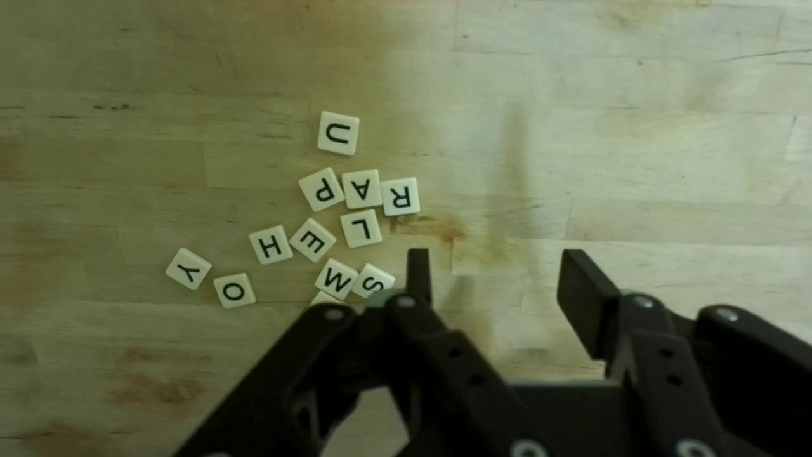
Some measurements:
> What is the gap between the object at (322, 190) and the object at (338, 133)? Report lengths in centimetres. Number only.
1
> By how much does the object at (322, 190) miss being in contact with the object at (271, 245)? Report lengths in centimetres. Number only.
2
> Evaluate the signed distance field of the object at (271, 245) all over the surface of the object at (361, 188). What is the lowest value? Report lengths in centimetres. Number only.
4
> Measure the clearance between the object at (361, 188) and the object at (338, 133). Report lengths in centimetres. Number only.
1
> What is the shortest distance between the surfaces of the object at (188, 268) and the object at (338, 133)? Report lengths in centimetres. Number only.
9
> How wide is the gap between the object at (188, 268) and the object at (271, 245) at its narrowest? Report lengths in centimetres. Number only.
3
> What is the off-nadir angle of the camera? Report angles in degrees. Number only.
20
